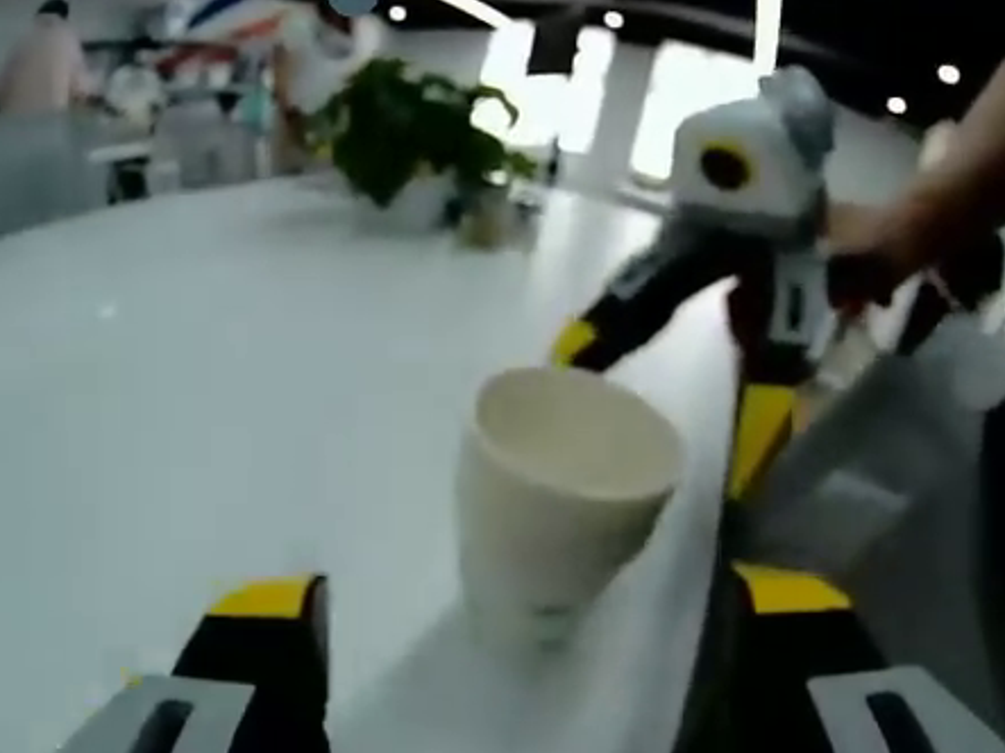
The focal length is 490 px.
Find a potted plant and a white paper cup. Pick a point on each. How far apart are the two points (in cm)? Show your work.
Potted plant: at (407, 148), depth ≈ 67.1 cm
White paper cup: at (538, 493), depth ≈ 12.8 cm
Offset across the image ≈ 41.3 cm
Depth offset = 67.1 − 12.8 = 54.3 cm
Straight-line distance = √(offset across the image² + depth offset²) = √(41.3² + 54.3²) = 68.2 cm
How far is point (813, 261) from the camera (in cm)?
19.9
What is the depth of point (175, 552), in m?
0.18
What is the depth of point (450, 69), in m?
5.02
